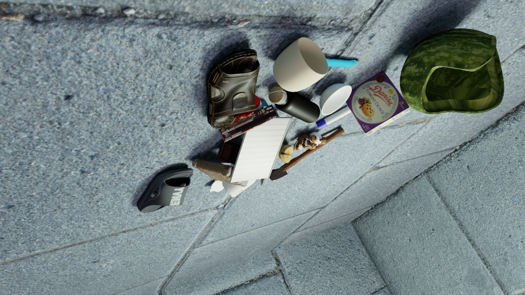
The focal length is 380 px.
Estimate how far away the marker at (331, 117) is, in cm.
125.4
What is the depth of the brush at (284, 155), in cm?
125.9
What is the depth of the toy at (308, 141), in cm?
130.0
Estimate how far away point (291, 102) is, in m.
0.97
